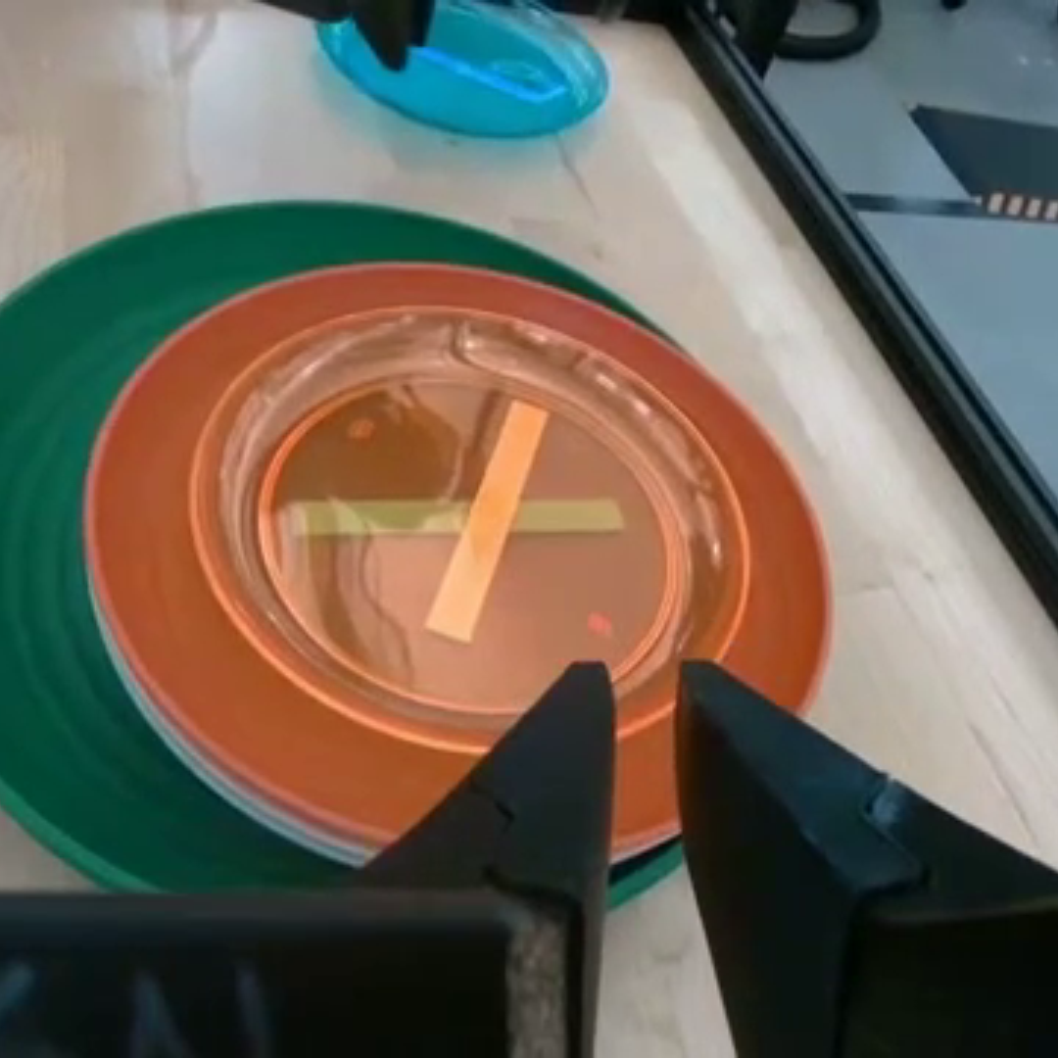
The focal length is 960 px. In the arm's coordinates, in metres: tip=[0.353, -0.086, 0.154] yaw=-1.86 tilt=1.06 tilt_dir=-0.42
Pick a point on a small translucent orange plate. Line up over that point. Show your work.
Small translucent orange plate: pixel (468, 545)
Spot straight below the gripper: (436, 1021)
Gap right in the picture ~ -0.004 m
Gap up in the picture ~ 0.120 m
Picture right, in the arm's axes = (cos(yaw), sin(yaw)) = (cos(-1.86), sin(-1.86)) = (-0.285, -0.958)
Picture up, in the arm's axes = (-sin(yaw), cos(yaw)) = (0.958, -0.285)
Move = gap right * picture right + gap up * picture up = -0.004 * (-0.285, -0.958) + 0.120 * (0.958, -0.285) = (0.116, -0.030) m
Target = tip + move = (0.353, -0.086) + (0.116, -0.030) = (0.469, -0.116) m
Distance to move = sqrt(0.116**2 + (-0.030)**2) = 0.120 m
Lined up before moving (within 0.02 m)? 0.120 >= 0.02, so no
